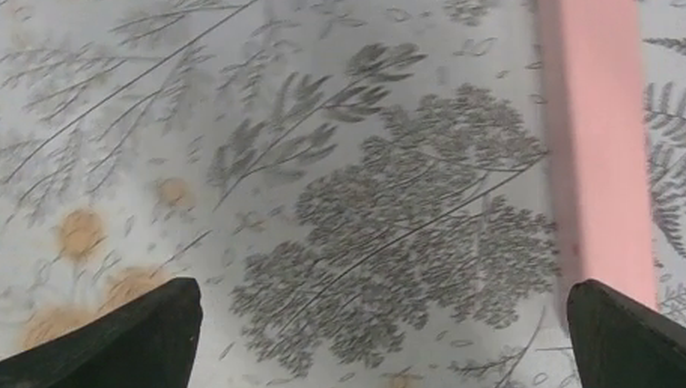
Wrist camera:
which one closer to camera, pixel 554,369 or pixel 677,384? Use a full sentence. For pixel 554,369 versus pixel 677,384, closer to the camera is pixel 677,384.
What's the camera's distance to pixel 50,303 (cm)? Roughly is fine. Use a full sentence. The camera is separated from pixel 50,303 by 29 centimeters.
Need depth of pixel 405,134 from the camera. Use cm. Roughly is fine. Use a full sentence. The range from the camera to pixel 405,134 is 28 centimeters.
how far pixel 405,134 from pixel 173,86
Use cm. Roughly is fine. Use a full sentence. The actual distance between pixel 405,134 and pixel 173,86 is close to 10 centimeters.
